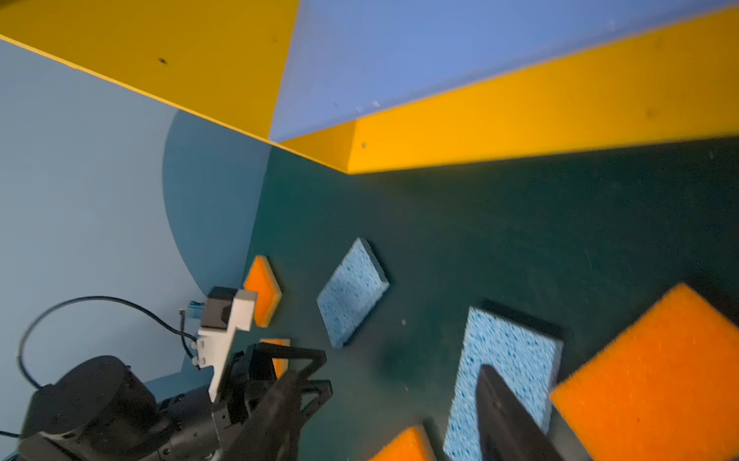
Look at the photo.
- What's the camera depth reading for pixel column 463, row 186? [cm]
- 35.7cm.
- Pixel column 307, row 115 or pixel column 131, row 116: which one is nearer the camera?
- Pixel column 307, row 115 is nearer.
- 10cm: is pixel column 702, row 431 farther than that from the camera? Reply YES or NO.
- YES
